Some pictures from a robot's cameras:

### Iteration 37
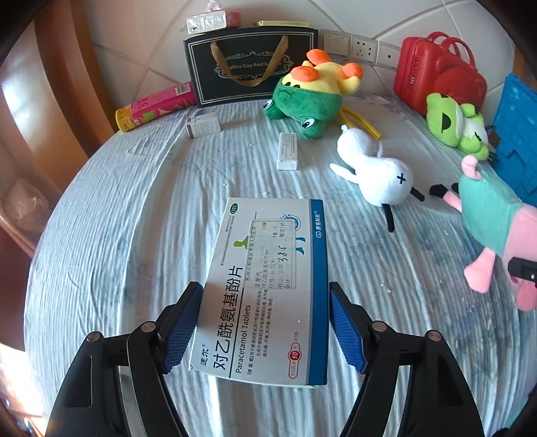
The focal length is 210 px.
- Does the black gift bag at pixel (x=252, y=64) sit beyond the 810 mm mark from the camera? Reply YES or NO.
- NO

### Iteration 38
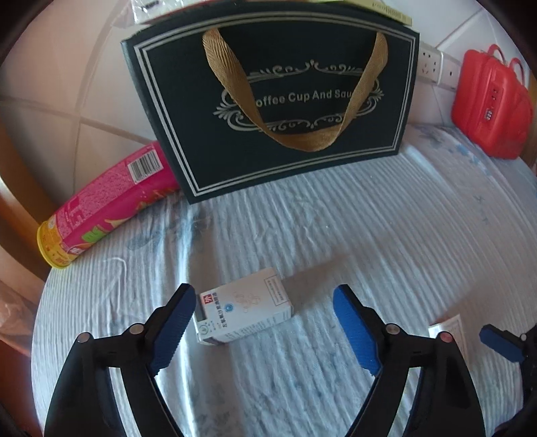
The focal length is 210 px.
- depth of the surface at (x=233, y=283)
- approx. 124 mm
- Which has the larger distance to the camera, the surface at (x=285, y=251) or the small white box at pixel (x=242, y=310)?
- the surface at (x=285, y=251)
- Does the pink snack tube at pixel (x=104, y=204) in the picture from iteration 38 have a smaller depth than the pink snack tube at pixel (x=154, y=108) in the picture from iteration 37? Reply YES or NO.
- YES
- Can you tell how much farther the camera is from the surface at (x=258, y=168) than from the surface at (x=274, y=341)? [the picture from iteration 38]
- approx. 70 mm

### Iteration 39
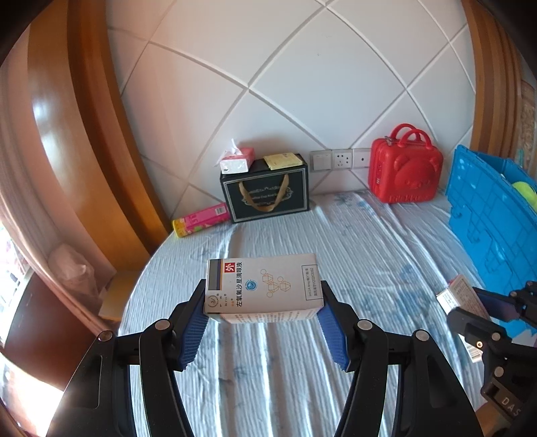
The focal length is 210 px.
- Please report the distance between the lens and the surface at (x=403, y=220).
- approx. 611 mm
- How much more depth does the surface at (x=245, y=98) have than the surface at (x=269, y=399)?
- approx. 278 mm
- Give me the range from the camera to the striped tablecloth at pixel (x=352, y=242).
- approx. 578 mm
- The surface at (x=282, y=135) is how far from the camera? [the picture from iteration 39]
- approx. 659 mm
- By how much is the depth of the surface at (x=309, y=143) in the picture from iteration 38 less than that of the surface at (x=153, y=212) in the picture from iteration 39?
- 532 mm
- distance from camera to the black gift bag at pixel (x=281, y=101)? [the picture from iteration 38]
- approx. 144 mm
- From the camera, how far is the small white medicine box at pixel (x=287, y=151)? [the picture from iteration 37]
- approx. 262 mm
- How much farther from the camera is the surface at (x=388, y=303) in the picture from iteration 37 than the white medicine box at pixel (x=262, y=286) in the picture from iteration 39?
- 65 mm
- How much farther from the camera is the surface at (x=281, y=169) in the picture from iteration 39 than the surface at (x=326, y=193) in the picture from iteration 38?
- 406 mm
